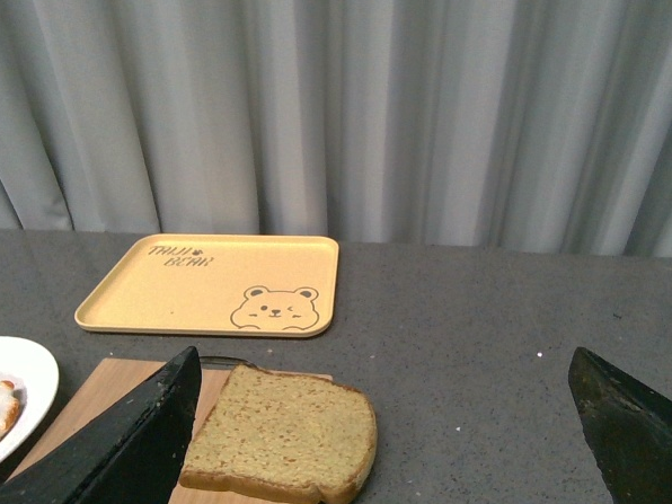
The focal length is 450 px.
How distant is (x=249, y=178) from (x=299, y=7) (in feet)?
0.819

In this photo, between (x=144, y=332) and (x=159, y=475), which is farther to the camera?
(x=144, y=332)

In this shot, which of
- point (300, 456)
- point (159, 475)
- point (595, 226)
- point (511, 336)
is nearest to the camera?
point (159, 475)

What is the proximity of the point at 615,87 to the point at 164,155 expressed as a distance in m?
0.645

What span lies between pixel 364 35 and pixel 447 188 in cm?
24.8

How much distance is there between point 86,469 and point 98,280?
636 mm

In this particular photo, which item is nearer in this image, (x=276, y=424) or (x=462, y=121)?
(x=276, y=424)

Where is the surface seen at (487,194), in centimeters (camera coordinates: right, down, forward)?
(22.8, -8.6, 67.4)

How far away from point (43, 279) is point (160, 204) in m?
0.201

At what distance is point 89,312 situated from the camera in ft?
1.821

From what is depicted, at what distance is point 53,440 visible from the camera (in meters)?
0.380

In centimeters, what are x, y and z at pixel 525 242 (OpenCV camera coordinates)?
(30.4, -1.4, 71.6)

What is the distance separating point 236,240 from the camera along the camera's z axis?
0.710 meters

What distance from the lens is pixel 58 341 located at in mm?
515

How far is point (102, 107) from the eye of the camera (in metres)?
0.629

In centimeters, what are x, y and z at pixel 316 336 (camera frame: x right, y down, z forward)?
(-2.3, 9.8, 51.7)

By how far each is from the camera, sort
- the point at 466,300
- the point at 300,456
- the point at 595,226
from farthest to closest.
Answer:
the point at 595,226 > the point at 466,300 > the point at 300,456

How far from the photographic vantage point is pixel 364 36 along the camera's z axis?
23.39 inches

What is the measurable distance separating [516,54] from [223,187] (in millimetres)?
447

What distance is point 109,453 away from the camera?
0.067m

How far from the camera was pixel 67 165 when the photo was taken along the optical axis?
70.0 centimetres

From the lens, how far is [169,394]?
0.269 feet

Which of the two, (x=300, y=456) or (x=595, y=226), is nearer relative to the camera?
(x=300, y=456)
